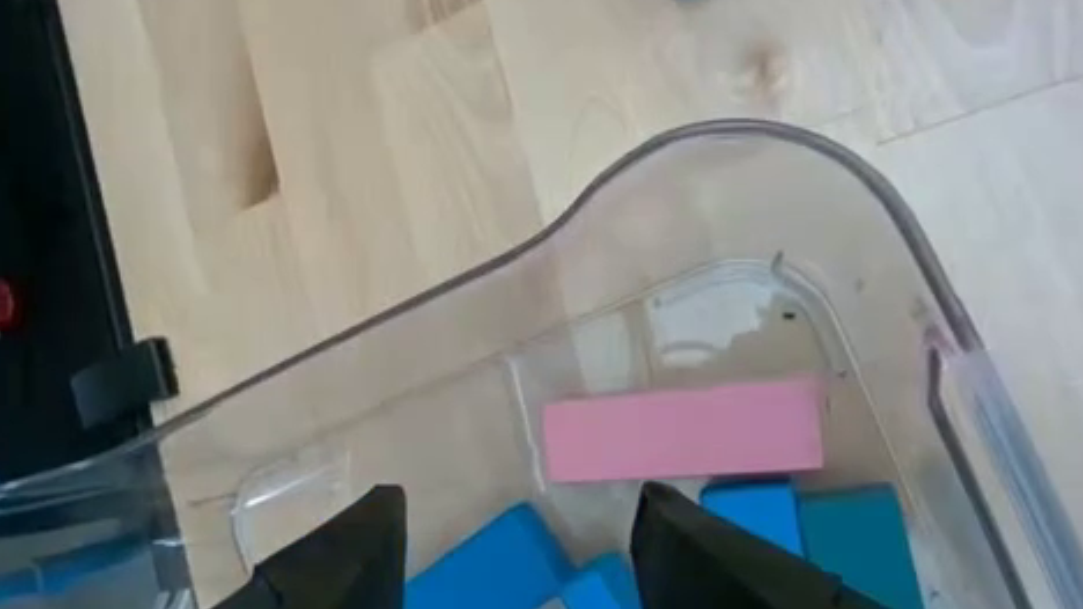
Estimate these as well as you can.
Input: To make the centring error on the pink block @ (727, 431) worse, should the camera be rotated left or right?
Output: left
Input: If the wrist camera rolled 180 degrees about its lens axis, on which side of the blue block @ (491, 582) would the pink block @ (727, 431) appear, left or right?
Output: left
Input: To crop the pink block @ (727, 431) out of the photo while keeping the blue block @ (491, 582), which edge should you trim from: top or bottom?
Output: top
